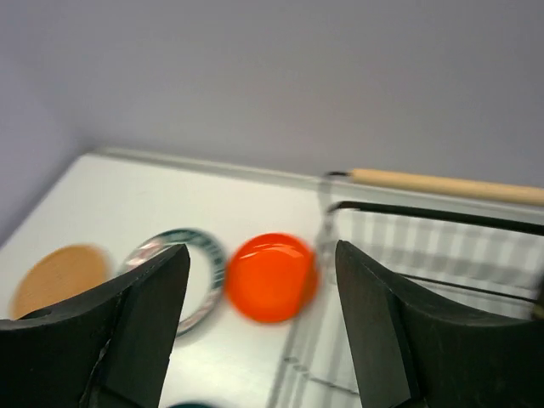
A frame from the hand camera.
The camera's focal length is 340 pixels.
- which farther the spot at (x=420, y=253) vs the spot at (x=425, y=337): the spot at (x=420, y=253)
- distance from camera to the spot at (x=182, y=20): 0.478 m
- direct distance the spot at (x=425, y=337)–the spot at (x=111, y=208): 0.744 m
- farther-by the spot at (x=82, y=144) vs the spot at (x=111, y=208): 0.160 m
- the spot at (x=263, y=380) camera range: 0.453 m
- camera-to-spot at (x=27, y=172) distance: 0.756 m
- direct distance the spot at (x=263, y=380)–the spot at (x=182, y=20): 0.517 m
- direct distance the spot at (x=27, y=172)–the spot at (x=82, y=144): 0.154 m
